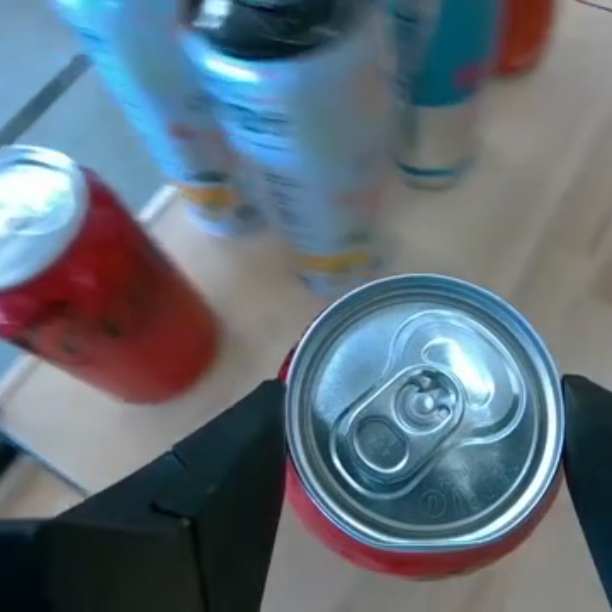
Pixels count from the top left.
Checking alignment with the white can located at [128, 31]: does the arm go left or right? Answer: left
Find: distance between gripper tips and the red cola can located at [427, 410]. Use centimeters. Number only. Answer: 0.8
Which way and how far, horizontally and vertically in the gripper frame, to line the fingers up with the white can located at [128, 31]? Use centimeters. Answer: 8.8 to the left and 8.0 up
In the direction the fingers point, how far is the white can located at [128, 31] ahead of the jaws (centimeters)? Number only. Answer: 9.6
